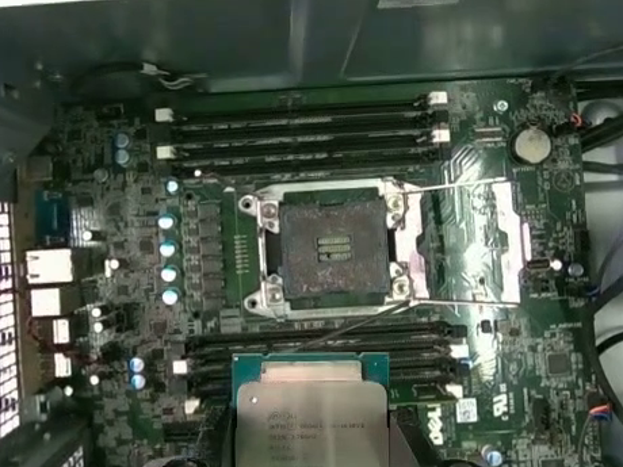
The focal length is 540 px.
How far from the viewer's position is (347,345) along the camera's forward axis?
0.983 ft

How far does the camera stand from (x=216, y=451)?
0.423ft

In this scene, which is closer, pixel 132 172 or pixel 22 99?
pixel 22 99

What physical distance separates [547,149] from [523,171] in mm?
17

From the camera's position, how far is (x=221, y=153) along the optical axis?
0.974 feet

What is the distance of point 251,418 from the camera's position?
0.153 metres

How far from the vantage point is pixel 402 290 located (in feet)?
0.976

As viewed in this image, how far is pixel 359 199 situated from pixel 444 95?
0.071m

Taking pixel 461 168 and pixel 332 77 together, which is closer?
pixel 332 77

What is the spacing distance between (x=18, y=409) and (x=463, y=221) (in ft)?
0.827

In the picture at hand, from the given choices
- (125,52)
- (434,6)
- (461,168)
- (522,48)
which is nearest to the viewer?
(434,6)

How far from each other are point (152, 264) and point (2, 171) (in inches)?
3.65

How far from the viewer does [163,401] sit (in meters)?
0.298

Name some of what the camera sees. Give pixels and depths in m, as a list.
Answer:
- motherboard [526,341]: 0.309 m
- cpu [310,450]: 0.153 m

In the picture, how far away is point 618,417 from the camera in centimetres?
30.4

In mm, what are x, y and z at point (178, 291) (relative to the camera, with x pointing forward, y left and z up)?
(295, 74, -32)

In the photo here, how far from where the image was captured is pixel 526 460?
308 millimetres

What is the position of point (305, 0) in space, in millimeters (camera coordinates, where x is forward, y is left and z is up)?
(188, 2, 83)
